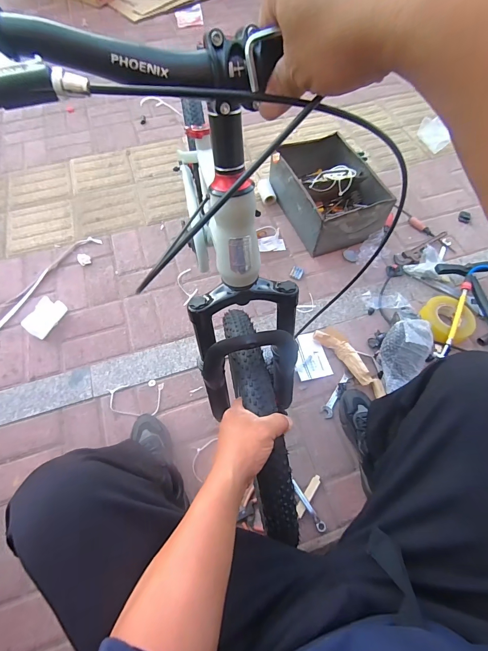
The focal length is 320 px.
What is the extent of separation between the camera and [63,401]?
897 millimetres

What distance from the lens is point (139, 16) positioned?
1991 mm

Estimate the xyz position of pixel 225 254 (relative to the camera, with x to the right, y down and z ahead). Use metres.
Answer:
(-0.022, -0.086, 0.392)

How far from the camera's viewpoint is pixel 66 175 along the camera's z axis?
1.32 m

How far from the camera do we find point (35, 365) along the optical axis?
93.4cm

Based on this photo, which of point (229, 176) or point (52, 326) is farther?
point (52, 326)

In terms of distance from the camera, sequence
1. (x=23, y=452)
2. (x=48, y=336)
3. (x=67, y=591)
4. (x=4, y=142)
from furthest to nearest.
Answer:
(x=4, y=142), (x=48, y=336), (x=23, y=452), (x=67, y=591)

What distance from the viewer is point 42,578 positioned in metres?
0.34

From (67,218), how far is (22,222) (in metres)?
0.17

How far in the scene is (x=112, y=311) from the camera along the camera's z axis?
102.8 cm

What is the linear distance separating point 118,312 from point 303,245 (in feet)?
2.21

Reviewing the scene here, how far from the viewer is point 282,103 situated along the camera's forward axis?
236 millimetres

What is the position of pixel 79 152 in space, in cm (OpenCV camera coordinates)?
(-70.9, -74.2, 139.3)

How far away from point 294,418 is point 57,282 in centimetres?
87.3

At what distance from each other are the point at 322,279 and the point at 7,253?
109.8 cm

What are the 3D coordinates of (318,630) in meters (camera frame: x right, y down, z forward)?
(0.072, 0.296, 0.315)

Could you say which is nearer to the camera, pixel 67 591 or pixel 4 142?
pixel 67 591

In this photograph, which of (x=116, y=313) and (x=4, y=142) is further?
(x=4, y=142)

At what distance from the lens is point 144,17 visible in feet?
6.54

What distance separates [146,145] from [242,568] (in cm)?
151.9

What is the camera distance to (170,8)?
77.53 inches

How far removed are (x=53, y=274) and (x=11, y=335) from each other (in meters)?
0.24

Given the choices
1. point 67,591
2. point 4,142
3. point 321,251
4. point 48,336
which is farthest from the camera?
point 4,142
